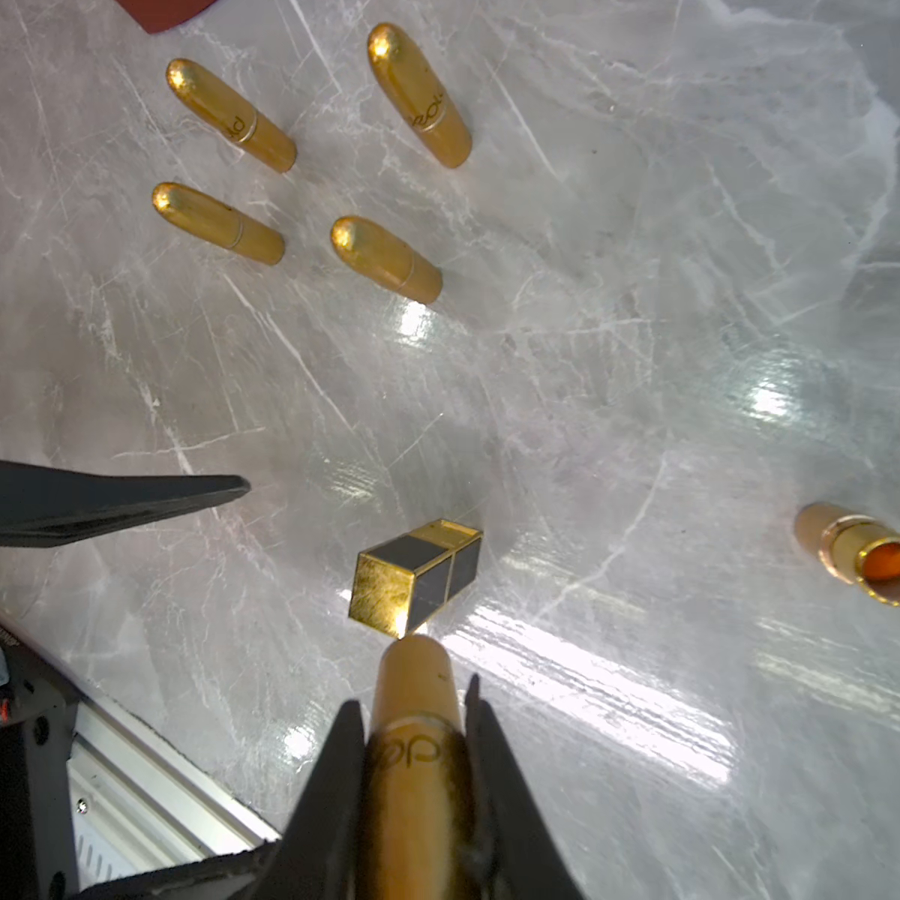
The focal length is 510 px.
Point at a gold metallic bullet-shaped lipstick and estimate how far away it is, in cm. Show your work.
Position in the image: (416, 778)
Opposite edges: (367, 767), (469, 767)
Size in pixels = 469 - 367 = 102 px
True size ≈ 1.6 cm
Distance from the camera = focal length * true size / size in pixels = 510 * 1.6 / 102 = 8.0 cm
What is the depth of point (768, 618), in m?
0.19
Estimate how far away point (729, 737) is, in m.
0.19
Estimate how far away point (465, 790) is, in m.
0.08
